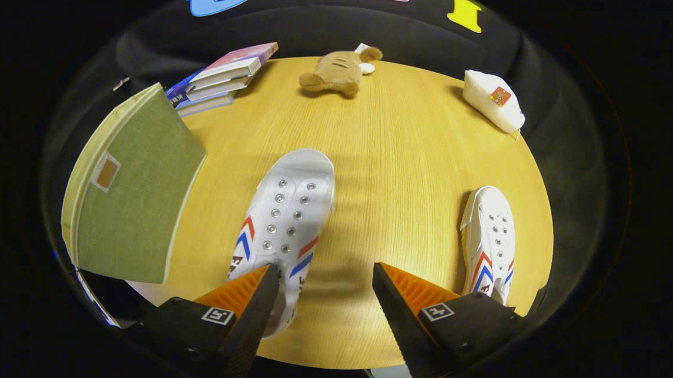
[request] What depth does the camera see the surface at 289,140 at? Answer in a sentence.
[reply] The distance from the camera to the surface at 289,140 is 29.1 centimetres.
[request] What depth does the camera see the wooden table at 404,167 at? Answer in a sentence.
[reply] The distance from the camera to the wooden table at 404,167 is 26.4 centimetres.
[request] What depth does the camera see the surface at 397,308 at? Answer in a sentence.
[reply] The distance from the camera to the surface at 397,308 is 8.6 centimetres.
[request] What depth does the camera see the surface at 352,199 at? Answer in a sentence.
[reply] The distance from the camera to the surface at 352,199 is 23.7 centimetres.
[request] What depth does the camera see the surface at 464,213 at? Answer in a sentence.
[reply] The distance from the camera to the surface at 464,213 is 21.7 centimetres.
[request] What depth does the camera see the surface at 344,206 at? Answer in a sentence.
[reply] The distance from the camera to the surface at 344,206 is 23.2 centimetres.
